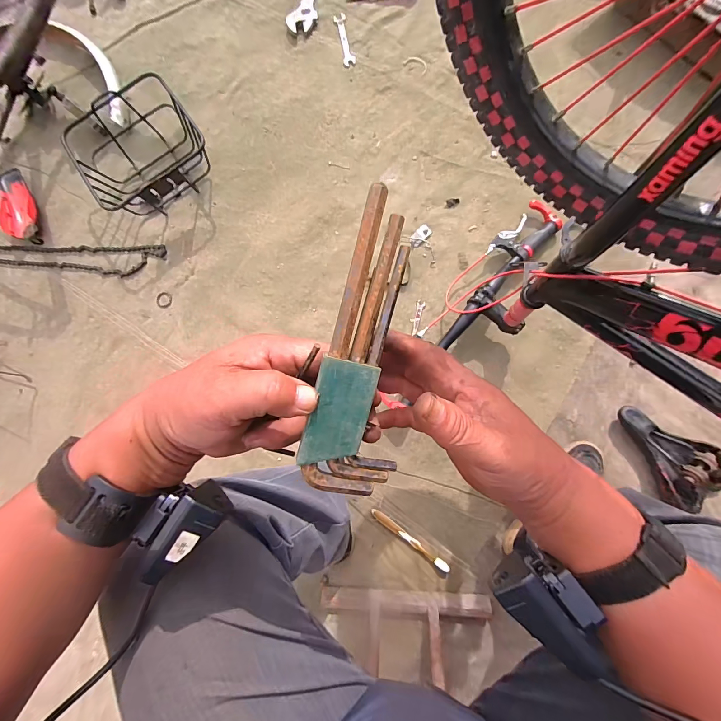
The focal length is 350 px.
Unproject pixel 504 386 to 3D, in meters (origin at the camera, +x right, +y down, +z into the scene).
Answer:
(0.310, 0.055, 0.747)

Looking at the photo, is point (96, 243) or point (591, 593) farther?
point (96, 243)

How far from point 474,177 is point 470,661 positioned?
3.335ft

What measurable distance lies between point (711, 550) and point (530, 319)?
54.9 centimetres

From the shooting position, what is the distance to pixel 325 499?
58.6 cm

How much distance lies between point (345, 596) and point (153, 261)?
0.84m

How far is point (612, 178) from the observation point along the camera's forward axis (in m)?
0.34

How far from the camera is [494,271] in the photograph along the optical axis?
0.78 m

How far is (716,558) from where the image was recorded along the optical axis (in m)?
0.27

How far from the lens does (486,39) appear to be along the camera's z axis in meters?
0.31

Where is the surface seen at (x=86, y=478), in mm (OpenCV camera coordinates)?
(-164, 71, 209)

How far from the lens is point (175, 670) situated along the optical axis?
10.61 inches

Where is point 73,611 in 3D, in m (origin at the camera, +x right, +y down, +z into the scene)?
(-0.188, 0.165, 0.228)

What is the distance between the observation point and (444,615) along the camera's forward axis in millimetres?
673

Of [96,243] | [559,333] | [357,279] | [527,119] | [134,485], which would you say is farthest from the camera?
[96,243]

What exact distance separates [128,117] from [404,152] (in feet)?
2.16

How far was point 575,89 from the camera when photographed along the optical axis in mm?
824

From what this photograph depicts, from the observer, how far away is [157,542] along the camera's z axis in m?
0.23

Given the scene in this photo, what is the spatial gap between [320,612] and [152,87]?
4.022 feet

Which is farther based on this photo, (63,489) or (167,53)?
(167,53)

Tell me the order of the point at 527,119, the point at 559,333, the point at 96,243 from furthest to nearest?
the point at 96,243
the point at 559,333
the point at 527,119

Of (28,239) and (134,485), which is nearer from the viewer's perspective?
(134,485)

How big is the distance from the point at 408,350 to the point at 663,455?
27.96 inches
